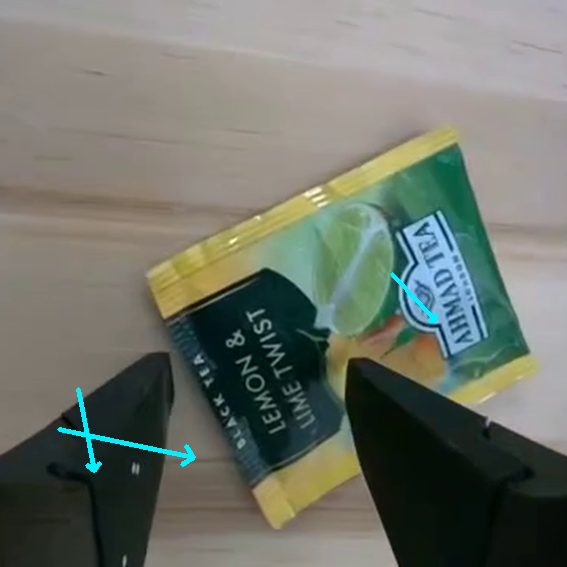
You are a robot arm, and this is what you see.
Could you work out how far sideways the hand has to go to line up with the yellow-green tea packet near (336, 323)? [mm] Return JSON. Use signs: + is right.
{"right_mm": 18}
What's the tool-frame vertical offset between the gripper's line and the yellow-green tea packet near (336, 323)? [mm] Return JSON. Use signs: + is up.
{"up_mm": 8}
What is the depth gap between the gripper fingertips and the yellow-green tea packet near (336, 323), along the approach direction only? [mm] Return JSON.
{"answer_mm": 10}
